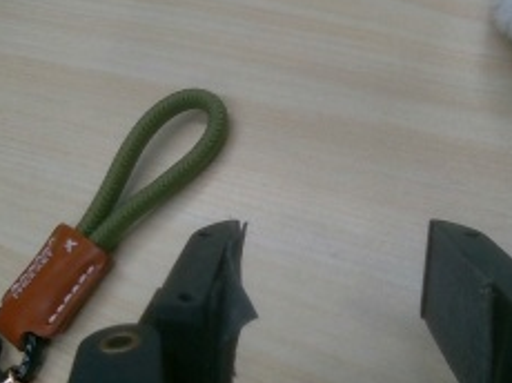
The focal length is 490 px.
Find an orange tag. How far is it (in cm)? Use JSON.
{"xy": [47, 295], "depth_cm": 14.9}
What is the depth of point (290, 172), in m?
0.160
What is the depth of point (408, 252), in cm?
14.1
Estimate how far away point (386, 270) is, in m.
0.140
